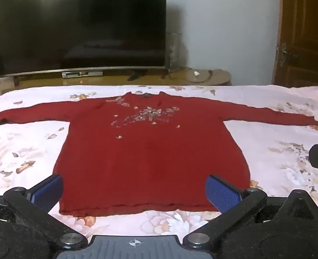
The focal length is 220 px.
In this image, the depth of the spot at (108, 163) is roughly 17.7in.
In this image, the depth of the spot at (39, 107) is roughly 26.5in.
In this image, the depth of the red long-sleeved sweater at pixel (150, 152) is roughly 19.2in.
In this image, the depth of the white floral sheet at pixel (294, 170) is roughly 16.7in.
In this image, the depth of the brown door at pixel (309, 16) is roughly 51.9in.
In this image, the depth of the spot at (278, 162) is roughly 18.1in.
